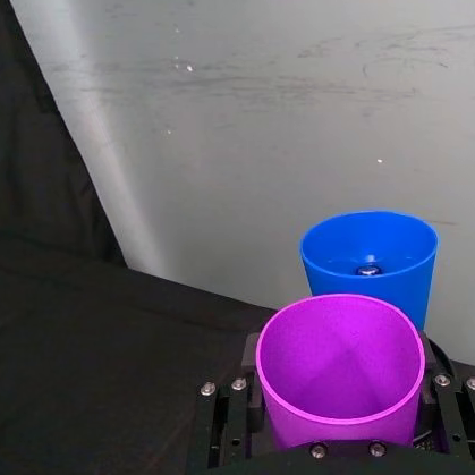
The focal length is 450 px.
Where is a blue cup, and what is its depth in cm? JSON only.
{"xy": [369, 253], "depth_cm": 23.5}
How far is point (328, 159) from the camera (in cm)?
69.4
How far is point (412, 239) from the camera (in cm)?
22.4
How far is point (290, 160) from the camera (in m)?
0.731
